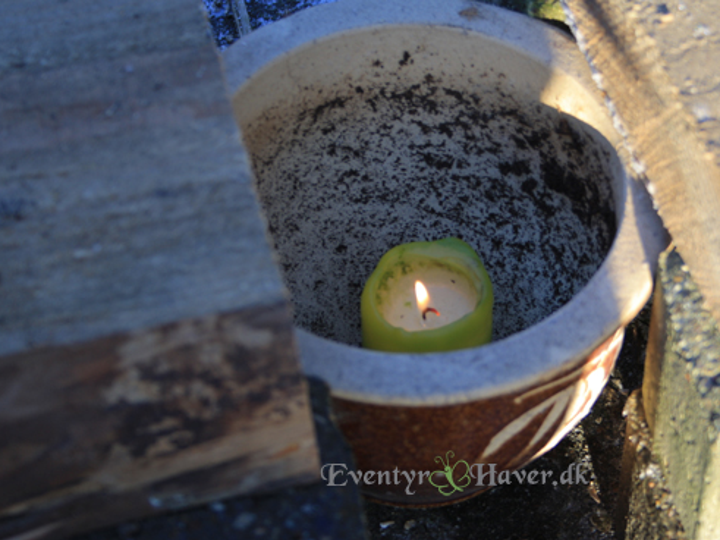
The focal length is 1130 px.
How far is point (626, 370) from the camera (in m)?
0.598
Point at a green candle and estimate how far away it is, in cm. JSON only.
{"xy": [427, 300], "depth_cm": 57.7}
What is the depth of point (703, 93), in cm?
43.2
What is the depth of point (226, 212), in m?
0.386
